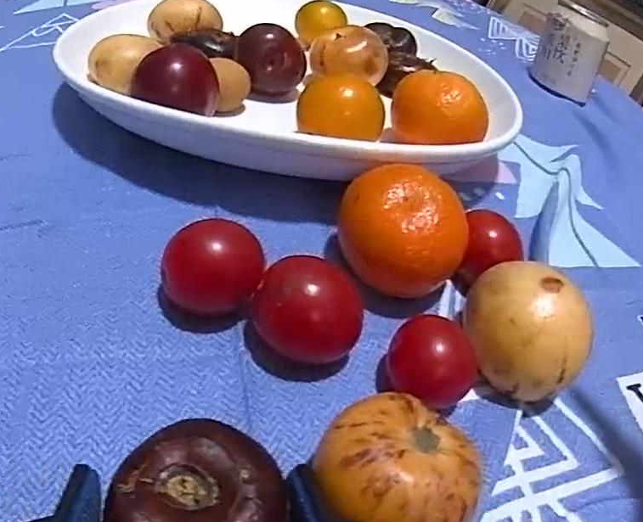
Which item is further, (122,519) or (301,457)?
(301,457)

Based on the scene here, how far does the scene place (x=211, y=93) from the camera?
0.695ft

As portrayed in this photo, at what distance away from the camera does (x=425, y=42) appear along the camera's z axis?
0.348 metres

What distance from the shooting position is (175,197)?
203 mm

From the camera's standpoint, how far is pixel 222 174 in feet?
0.724

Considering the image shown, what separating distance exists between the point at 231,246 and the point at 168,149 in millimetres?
103

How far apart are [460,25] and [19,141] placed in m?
0.505

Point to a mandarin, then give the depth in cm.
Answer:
[403,230], 16.4 cm

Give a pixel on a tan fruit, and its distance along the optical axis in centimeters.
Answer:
(527, 332), 14.6 centimeters

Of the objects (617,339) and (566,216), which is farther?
(566,216)

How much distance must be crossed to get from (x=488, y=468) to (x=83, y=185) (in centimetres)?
18.4

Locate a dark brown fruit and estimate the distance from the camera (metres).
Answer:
[196,510], 0.096 metres

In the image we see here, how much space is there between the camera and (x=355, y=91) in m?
0.213

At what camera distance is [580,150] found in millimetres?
351

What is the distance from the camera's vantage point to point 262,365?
150mm

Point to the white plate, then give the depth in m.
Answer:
(288, 141), 0.179 m

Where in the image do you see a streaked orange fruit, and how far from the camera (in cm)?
(398, 472), 10.1 cm

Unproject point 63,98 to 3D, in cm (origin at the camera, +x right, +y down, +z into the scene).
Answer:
(-13.9, -9.8, 26.1)

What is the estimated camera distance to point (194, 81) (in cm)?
20.4

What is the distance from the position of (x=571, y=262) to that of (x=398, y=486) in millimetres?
177

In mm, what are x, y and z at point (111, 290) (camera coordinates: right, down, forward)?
(-68, 9, 160)

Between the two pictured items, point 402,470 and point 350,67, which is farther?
point 350,67
